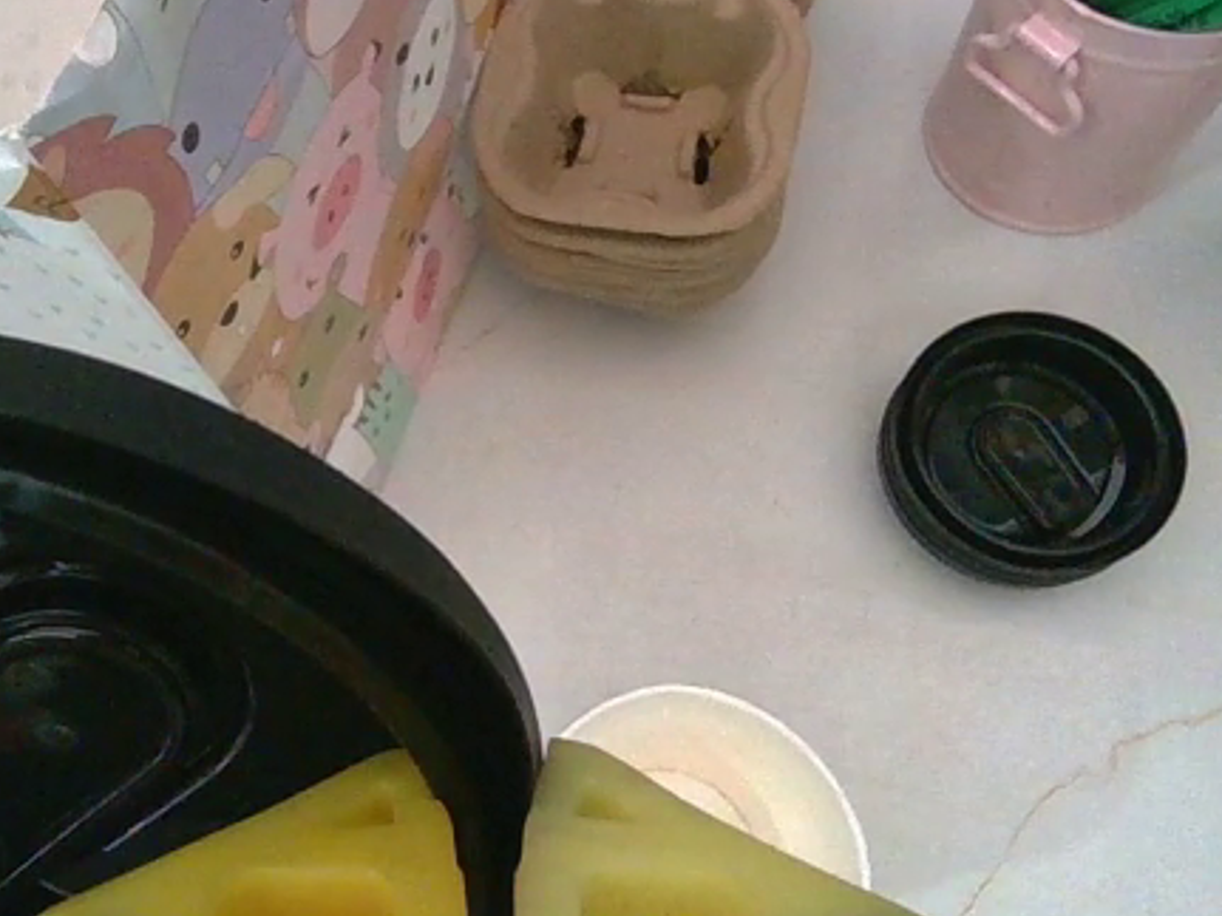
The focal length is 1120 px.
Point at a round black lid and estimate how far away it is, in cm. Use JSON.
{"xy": [1033, 458], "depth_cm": 37.4}
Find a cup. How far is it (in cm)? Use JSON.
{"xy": [1064, 109], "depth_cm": 36.6}
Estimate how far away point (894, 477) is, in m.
0.369
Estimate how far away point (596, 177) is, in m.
0.405
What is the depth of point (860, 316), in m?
0.429
